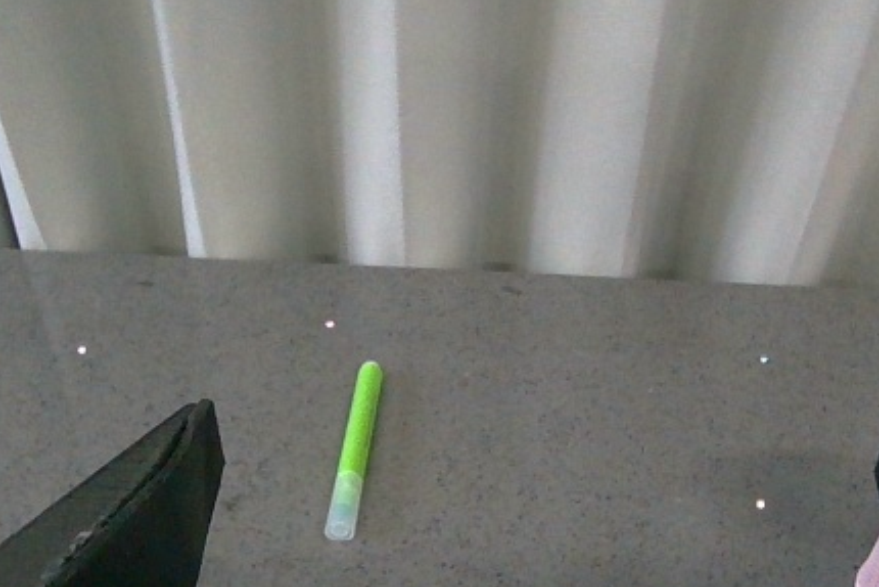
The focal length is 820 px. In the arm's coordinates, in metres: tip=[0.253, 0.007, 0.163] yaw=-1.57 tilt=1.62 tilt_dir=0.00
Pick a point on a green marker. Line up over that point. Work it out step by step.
Green marker: at (350, 453)
Spot straight below the gripper: below the picture
Error right in the picture: about -0.067 m
Error up in the picture: about 0.286 m
Picture right, in the arm's axes = (cos(yaw), sin(yaw)) = (cos(-1.57), sin(-1.57)) = (0.001, -1.000)
Picture up, in the arm's axes = (-sin(yaw), cos(yaw)) = (1.000, 0.001)
Move = error right * picture right + error up * picture up = -0.067 * (0.001, -1.000) + 0.286 * (1.000, 0.001) = (0.286, 0.067) m
Goal = tip + move = (0.253, 0.007) + (0.286, 0.067) = (0.539, 0.074) m
Distance to move = sqrt(0.286^2 + 0.067^2) = 0.294 m
Already lined up (within 0.02 m)? 0.294 >= 0.02, so no
